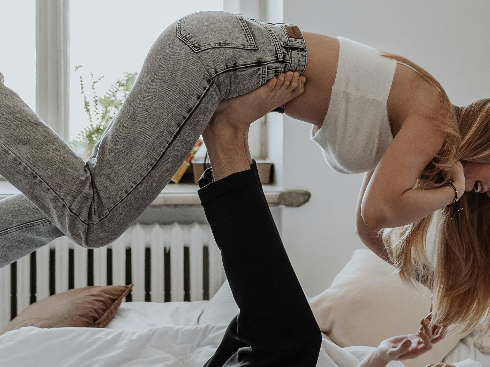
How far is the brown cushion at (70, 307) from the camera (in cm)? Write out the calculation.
Edge pixels: (8, 330), (132, 285)
True size ~ 40.2 cm
Size in pixels = sqrt((132 - 8)**2 + (330 - 285)**2) = 132 px
Focal length ~ 1120 px
Distance from the camera = focal length * true size / size in pixels = 1120 * 40.2 / 132 = 341.1 cm
